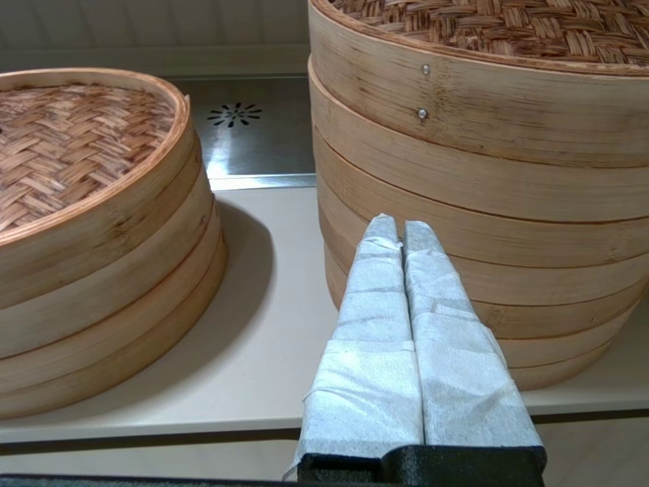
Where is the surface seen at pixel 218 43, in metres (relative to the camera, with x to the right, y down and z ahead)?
(-0.180, -0.343, 0.771)

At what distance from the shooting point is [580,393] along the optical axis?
1.011ft

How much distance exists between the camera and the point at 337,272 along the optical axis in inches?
13.48

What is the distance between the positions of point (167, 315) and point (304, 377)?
0.115 meters

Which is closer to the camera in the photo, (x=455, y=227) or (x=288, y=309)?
(x=455, y=227)

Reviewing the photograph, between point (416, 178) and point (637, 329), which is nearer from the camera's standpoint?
point (416, 178)

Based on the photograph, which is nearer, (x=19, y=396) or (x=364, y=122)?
(x=364, y=122)

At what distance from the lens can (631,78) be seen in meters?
0.164

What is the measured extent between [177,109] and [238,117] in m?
0.357

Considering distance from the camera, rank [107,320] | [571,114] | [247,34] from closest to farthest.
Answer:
[571,114] < [107,320] < [247,34]

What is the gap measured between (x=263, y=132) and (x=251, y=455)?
0.443 m

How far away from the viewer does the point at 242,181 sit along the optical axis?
0.547 meters

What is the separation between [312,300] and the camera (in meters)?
0.395

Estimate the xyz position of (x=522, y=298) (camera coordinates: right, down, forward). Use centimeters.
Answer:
(11.6, 3.2, 24.7)

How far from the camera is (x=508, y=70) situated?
172 millimetres

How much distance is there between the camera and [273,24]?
0.749m

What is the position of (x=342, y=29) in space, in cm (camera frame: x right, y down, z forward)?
(0.9, -10.1, 20.8)

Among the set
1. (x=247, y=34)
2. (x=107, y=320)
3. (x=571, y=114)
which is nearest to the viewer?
(x=571, y=114)

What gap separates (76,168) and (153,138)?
5.3cm

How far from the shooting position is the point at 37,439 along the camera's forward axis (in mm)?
333

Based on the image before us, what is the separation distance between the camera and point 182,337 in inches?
14.75

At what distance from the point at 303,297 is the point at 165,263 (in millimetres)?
126

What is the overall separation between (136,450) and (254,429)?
9.5cm
